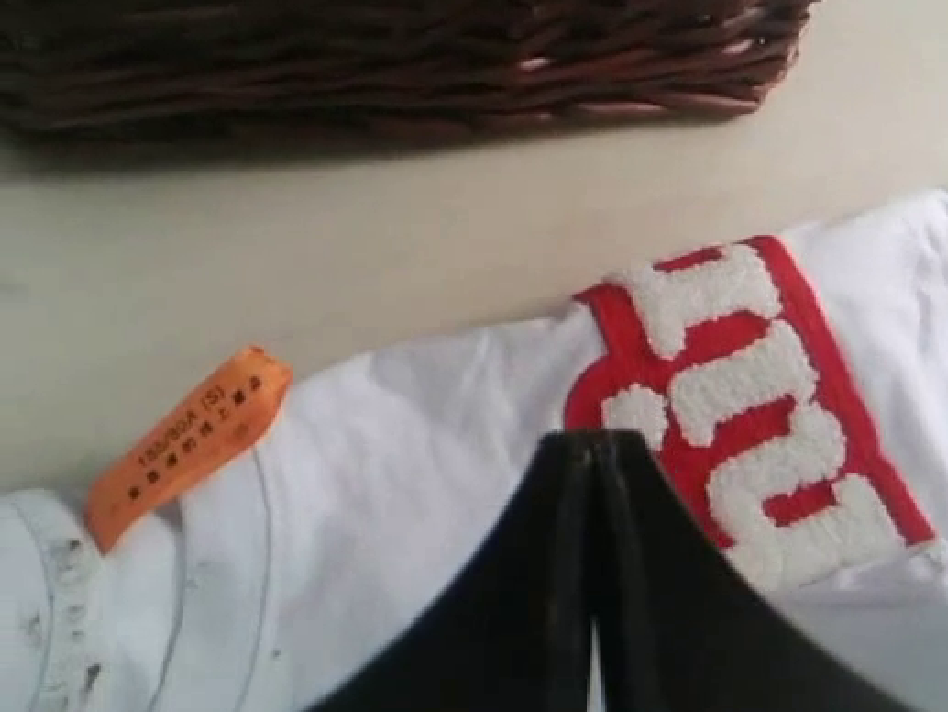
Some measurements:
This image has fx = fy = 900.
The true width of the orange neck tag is 1.7 centimetres.
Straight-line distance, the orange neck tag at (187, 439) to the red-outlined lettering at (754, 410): 14.7 centimetres.
